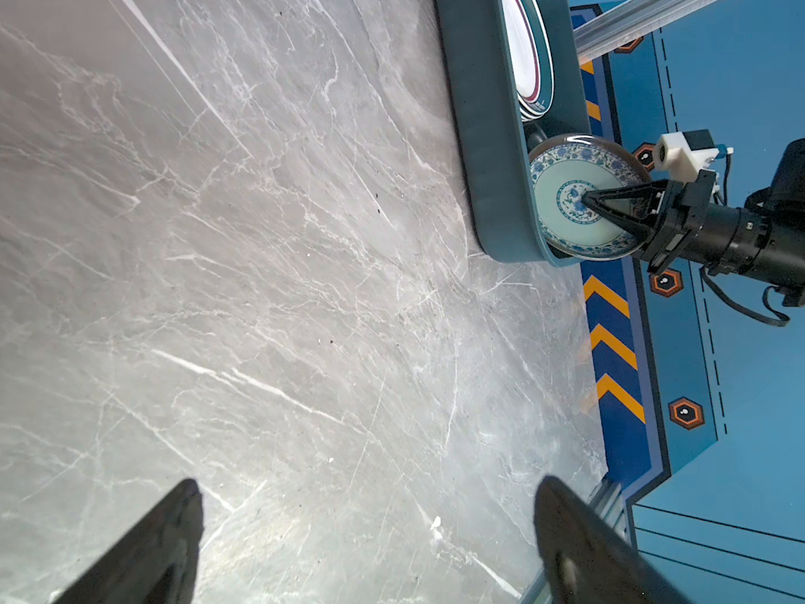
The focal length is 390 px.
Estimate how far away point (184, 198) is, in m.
0.197
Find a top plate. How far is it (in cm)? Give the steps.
Pixel: (578, 163)
Edges: (577, 256), (594, 136)
Size in the image = sqrt((594 - 577)^2 + (256 - 136)^2) = 121 px
Real size: about 13.0 cm
Depth = focal length * real size / size in the image = 390 * 13.0 / 121 = 41.9 cm
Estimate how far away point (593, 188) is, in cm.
44.2
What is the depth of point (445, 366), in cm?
34.3
